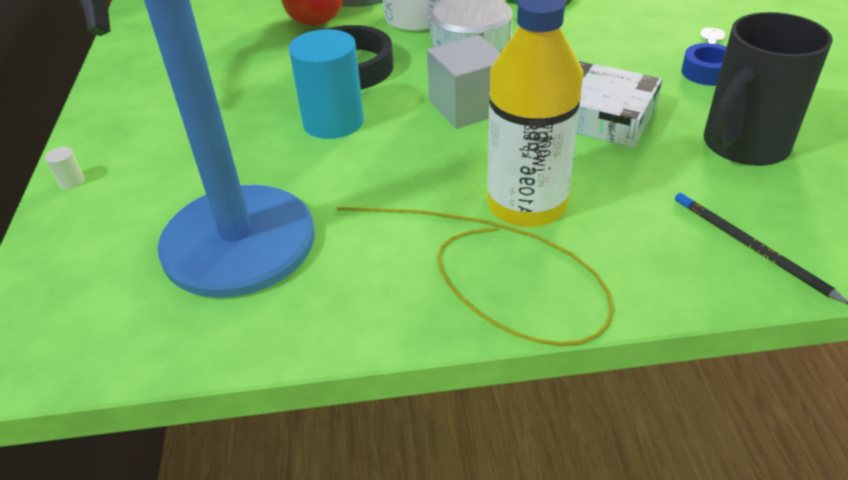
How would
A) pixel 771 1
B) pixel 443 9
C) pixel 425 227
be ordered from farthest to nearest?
1. pixel 771 1
2. pixel 443 9
3. pixel 425 227

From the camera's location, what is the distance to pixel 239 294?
1.642ft

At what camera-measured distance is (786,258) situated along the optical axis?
0.499 metres

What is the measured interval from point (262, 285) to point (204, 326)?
47 mm

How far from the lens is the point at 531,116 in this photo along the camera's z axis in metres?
0.478

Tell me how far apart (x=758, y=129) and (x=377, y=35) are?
371mm

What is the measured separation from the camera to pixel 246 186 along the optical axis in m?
0.573

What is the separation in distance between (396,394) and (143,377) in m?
0.161

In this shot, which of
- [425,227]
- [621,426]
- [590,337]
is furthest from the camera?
[621,426]

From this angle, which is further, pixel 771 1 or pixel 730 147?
pixel 771 1

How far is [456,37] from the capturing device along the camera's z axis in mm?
717

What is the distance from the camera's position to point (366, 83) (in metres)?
0.697

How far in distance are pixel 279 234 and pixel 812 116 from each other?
1.549ft

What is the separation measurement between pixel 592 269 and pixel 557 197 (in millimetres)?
62

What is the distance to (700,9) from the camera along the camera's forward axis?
793 millimetres

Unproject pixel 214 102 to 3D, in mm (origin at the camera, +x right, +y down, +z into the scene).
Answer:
(-133, -87, 457)

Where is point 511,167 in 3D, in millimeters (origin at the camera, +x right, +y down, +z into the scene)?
(62, -51, 513)

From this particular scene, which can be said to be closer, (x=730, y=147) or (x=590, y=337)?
(x=590, y=337)

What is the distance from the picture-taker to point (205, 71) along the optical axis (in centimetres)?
44.2

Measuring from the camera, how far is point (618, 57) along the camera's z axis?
72.5 cm

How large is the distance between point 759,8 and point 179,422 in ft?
2.361

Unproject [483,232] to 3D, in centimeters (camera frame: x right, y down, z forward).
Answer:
(4.5, -0.6, 54.2)
